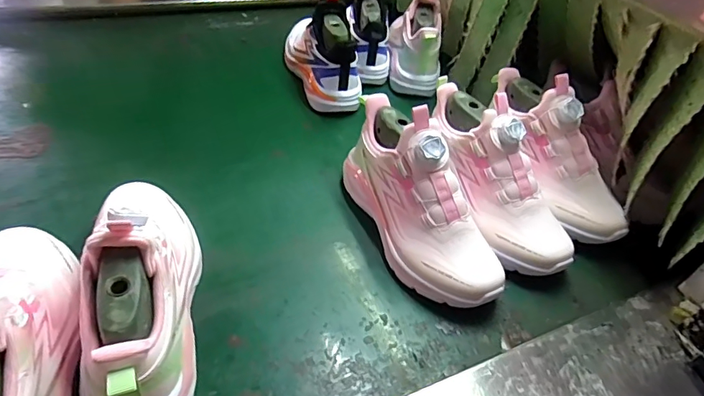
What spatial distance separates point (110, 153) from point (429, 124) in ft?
1.283

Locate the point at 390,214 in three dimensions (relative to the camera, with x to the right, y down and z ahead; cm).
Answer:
(4.3, 1.9, 51.3)

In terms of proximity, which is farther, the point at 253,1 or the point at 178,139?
the point at 253,1

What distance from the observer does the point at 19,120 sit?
608 millimetres

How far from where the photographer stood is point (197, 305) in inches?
17.57

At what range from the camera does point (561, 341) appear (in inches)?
17.10

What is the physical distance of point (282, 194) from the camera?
567 mm

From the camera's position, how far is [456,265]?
1.532 ft

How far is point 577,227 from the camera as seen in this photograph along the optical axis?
0.551 m

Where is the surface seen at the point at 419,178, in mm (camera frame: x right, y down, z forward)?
(71, -21, 484)

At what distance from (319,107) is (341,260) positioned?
31.5 cm

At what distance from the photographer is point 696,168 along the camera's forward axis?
1.532ft

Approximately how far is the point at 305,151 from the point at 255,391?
32.7 cm

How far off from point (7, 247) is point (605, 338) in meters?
0.550

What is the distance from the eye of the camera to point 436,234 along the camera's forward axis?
18.85 inches

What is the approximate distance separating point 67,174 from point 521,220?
52.6 centimetres

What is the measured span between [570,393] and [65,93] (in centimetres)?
71.6

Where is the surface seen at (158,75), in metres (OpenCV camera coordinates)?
(-0.288, -0.182, 0.687)

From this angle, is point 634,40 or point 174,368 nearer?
point 174,368

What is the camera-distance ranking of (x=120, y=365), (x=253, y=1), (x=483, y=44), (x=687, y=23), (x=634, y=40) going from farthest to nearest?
(x=253, y=1)
(x=483, y=44)
(x=634, y=40)
(x=687, y=23)
(x=120, y=365)

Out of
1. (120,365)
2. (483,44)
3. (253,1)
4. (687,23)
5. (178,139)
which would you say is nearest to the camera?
(120,365)

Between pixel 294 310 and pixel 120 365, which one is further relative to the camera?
pixel 294 310

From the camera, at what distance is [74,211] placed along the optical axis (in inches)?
19.57
